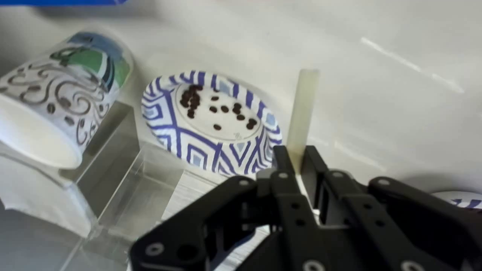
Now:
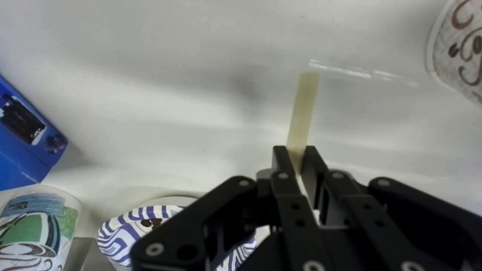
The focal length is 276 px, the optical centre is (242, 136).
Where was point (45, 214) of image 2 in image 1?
[105, 54]
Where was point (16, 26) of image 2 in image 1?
out of view
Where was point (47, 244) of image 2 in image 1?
[103, 78]
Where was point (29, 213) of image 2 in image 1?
[93, 48]
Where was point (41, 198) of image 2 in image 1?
[104, 40]
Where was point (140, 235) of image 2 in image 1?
[175, 114]
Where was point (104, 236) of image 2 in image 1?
[151, 93]
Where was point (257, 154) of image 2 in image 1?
[316, 53]
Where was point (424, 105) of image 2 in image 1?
out of view
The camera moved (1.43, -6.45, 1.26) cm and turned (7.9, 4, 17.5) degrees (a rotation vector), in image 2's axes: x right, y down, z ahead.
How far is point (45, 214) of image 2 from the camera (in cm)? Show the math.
In image 1: (105, 54)
Lens distortion: small
Corrected for the turn = (105, 54) rotated by (-7.9, -4, -17.5) degrees = (70, 139)
Disparity in y = 139 - 214 = -75 px
Pixels from centre = 139 - 136 = 3 px
Depth = (focal length * move down - pixels from centre * move ahead) / disparity = (276 * (-6.45) - 3 * 1.26) / (-75) = (-1780.2 - 3.78) / (-75) = -1783.98 / (-75) = 23.8 cm
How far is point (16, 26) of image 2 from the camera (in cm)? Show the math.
In image 1: out of view, so can't triangulate
Estimated depth: about 15.3 cm
